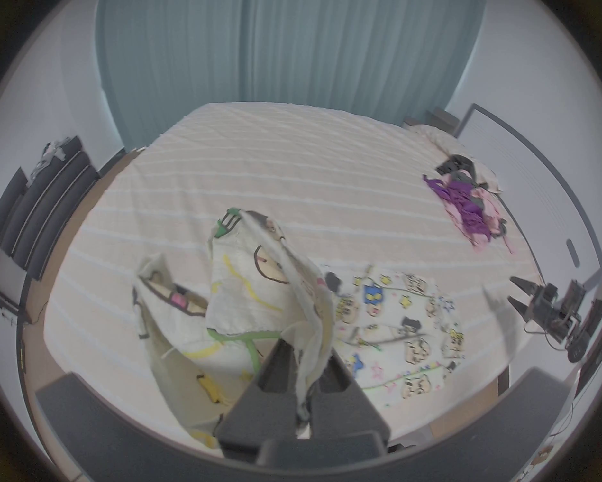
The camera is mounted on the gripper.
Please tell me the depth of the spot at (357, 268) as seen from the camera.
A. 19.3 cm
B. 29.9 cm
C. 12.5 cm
B
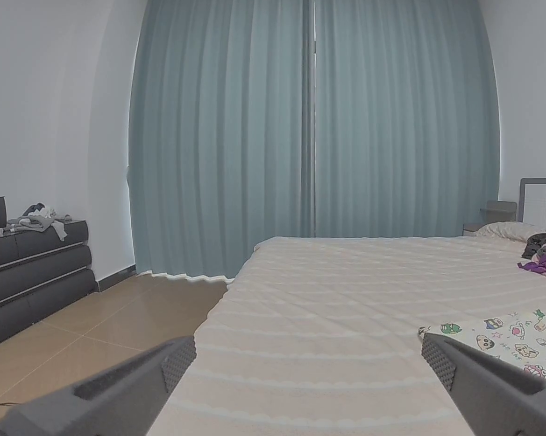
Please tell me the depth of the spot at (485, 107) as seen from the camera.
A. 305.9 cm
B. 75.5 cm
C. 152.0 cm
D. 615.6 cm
C
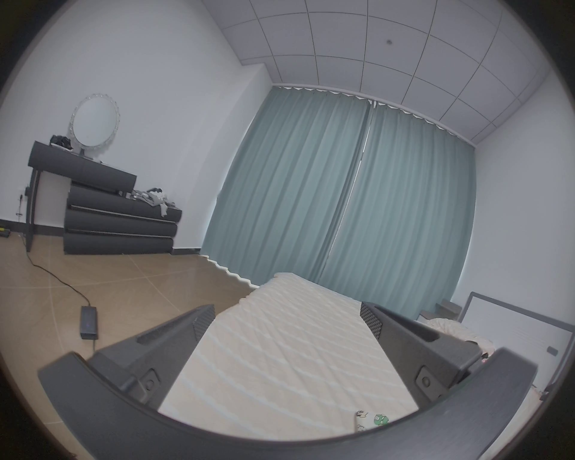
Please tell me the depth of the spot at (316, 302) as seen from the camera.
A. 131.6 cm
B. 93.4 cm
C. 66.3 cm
B
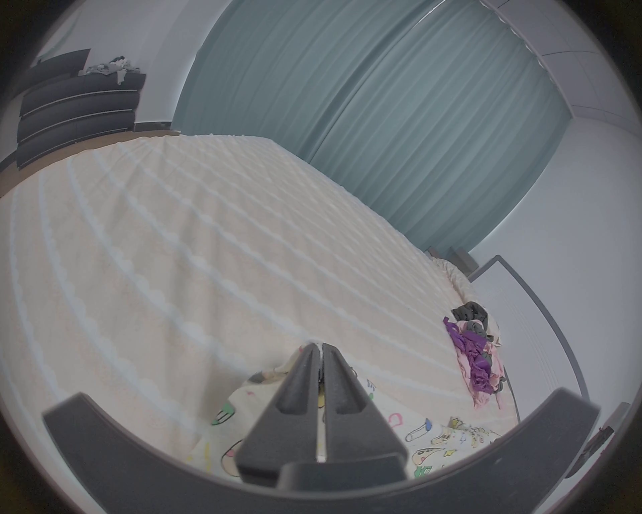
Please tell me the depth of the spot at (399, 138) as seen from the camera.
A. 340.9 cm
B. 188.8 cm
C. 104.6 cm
C
